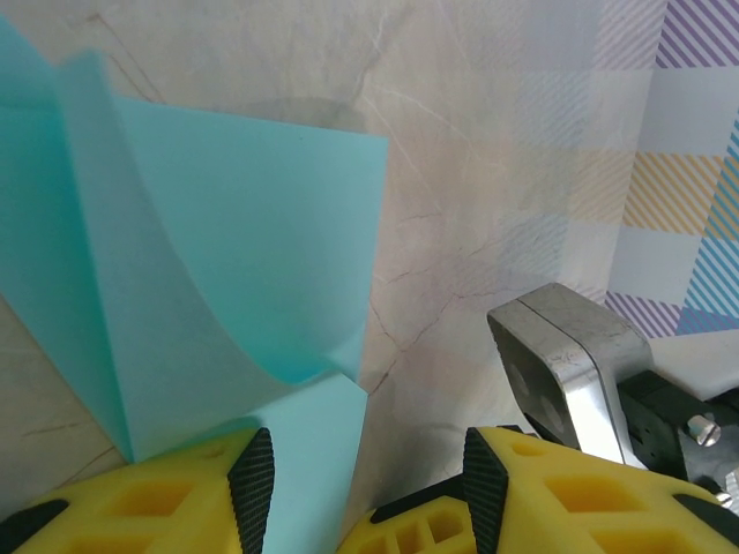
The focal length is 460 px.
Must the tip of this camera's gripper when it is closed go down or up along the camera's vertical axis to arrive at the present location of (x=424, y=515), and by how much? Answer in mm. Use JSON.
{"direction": "down", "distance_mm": 39}

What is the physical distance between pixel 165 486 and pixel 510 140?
16.7 cm

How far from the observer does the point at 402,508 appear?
14.6 cm

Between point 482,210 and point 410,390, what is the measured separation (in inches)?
2.84

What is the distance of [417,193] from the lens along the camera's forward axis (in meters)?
0.13

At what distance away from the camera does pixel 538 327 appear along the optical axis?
11.8 centimetres

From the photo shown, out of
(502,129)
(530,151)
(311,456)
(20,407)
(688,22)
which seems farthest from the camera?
(688,22)

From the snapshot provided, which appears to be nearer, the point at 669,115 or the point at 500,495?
the point at 500,495

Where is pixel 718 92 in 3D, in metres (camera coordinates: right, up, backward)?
(0.364, 0.190, -0.460)

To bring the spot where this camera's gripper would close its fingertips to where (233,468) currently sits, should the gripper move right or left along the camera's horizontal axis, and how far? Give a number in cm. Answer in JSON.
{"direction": "left", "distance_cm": 2.1}

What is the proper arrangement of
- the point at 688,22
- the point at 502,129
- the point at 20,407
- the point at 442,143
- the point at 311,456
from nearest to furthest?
the point at 20,407 → the point at 311,456 → the point at 442,143 → the point at 502,129 → the point at 688,22

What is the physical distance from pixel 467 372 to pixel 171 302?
151 millimetres

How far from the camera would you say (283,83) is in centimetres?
8.4

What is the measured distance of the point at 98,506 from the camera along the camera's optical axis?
0.200 ft

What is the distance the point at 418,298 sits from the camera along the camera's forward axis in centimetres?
14.6

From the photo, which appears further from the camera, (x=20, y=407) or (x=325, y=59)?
(x=325, y=59)

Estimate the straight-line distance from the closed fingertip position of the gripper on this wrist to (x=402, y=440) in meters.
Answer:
0.07

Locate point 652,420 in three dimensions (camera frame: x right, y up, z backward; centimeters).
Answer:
(6.0, -3.0, -9.3)

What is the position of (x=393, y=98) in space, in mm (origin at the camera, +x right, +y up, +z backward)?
(7, 44, -111)

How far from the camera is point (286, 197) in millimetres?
90

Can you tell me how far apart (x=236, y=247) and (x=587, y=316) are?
0.283 ft

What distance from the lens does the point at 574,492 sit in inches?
2.73

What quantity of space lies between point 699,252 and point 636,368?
0.53 meters

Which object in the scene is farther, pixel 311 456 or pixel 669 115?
pixel 669 115

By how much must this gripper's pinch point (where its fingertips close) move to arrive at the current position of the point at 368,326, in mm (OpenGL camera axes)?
(1, 22, -33)

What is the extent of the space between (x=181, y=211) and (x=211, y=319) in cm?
2.0

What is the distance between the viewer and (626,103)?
360 mm
